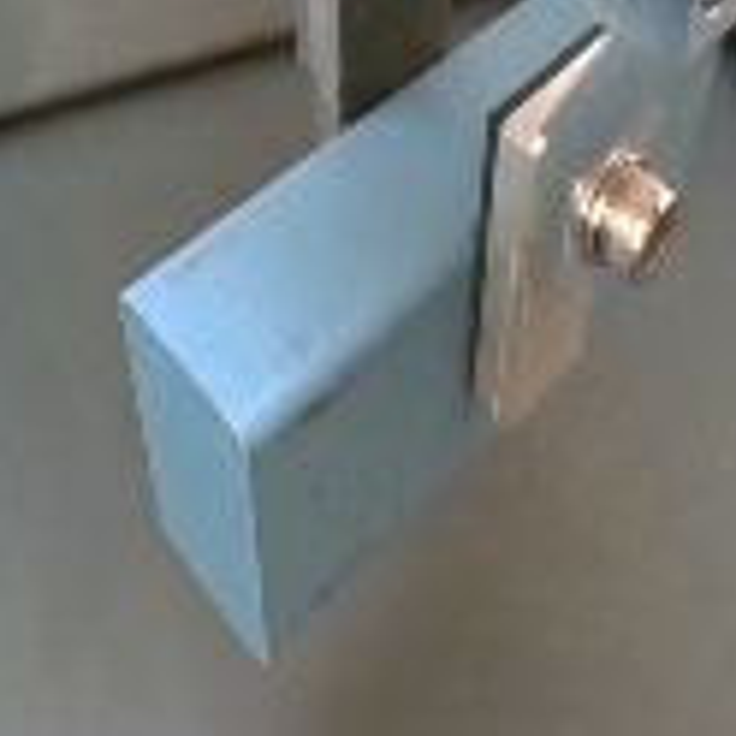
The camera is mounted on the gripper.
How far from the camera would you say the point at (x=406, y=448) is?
142 millimetres
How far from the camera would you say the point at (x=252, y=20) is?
312 millimetres
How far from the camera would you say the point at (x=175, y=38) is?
306 millimetres
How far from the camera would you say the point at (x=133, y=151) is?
295 millimetres
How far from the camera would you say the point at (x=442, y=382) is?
143 millimetres
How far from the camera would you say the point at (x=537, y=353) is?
139 millimetres
